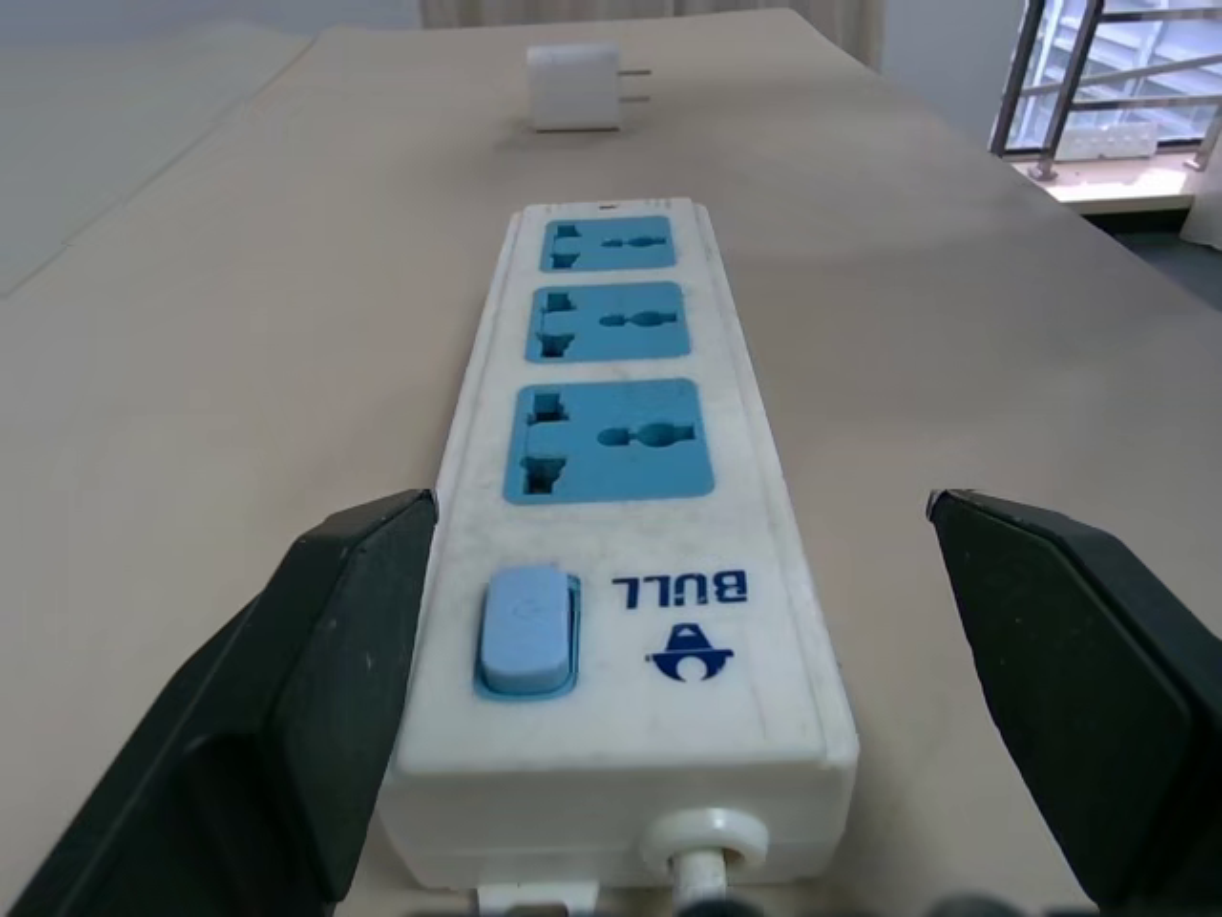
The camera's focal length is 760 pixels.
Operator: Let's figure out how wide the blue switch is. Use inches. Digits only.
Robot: 0.5
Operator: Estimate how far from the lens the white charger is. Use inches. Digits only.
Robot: 14.5
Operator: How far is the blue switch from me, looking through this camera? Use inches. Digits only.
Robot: 3.8
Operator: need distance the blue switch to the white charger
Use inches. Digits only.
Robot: 13.4
